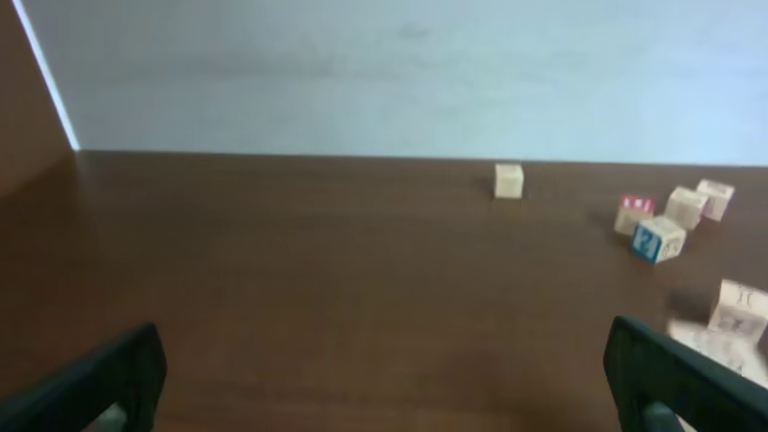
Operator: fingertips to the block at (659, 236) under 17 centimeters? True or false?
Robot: False.
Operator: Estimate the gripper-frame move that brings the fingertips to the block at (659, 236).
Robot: Right by 24.9 centimeters, down by 15.2 centimeters and forward by 27.9 centimeters.
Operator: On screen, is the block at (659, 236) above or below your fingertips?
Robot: Above.
